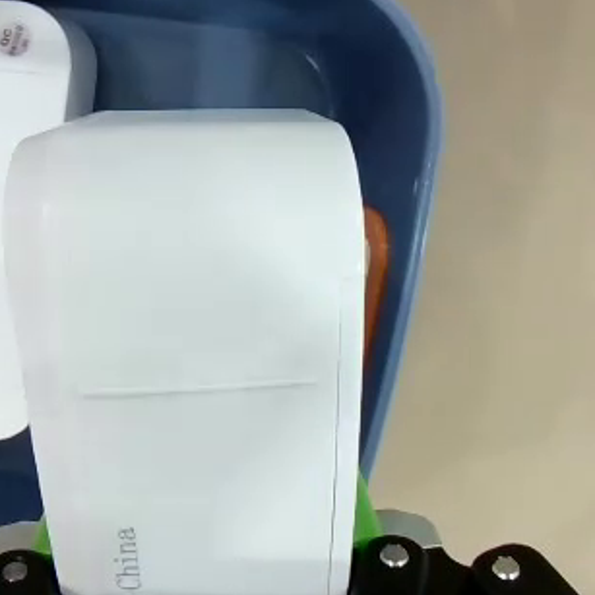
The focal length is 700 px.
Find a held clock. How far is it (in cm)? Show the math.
Pixel: (187, 413)
Endpoints: (31, 429), (362, 395)
Size in pixels = √((362 - 31)² + (429 - 395)²) = 333 px
Actual size ≈ 4.5 cm
Depth = focal length × actual size / size in pixels = 700 × 4.5 / 333 = 9.5 cm
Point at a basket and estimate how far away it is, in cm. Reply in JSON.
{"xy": [407, 103], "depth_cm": 16.7}
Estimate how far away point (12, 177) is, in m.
0.085
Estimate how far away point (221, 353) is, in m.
0.088
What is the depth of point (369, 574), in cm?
10.0
